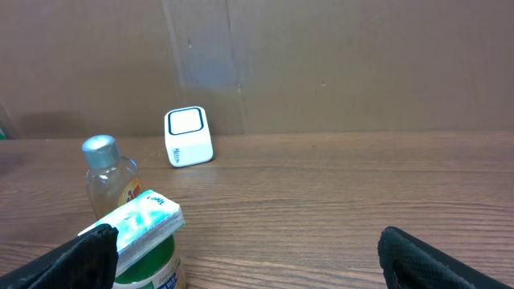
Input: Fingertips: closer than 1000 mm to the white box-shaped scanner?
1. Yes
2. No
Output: 1.
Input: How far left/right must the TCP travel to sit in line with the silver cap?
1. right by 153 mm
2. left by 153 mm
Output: 2.
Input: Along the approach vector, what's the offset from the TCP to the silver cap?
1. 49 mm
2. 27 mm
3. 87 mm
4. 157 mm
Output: 4.
